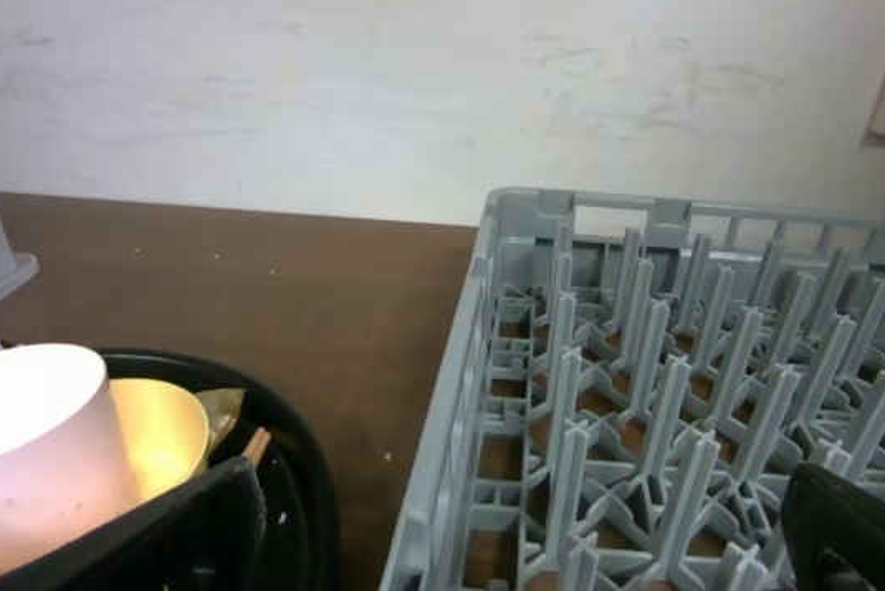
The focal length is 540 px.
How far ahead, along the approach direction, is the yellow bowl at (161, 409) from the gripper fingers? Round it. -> 16 cm
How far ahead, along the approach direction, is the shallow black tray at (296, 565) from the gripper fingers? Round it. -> 10 cm
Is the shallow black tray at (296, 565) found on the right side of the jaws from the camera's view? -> no
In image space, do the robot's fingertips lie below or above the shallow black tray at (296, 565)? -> above
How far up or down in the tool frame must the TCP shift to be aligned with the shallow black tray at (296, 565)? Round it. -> down by 15 cm
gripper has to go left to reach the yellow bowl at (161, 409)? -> yes
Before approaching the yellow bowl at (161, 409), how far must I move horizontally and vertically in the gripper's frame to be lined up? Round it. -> left by 19 cm; down by 10 cm
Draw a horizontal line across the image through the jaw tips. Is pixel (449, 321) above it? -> yes
